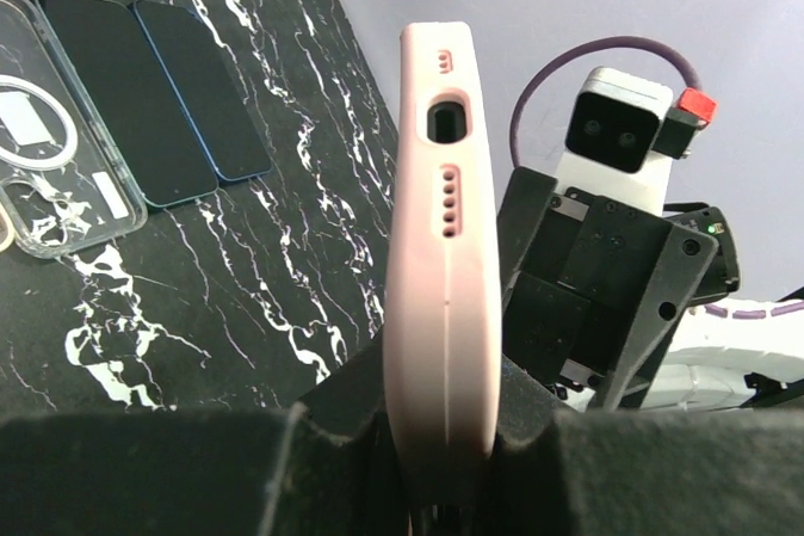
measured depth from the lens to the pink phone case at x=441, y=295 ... 6 centimeters
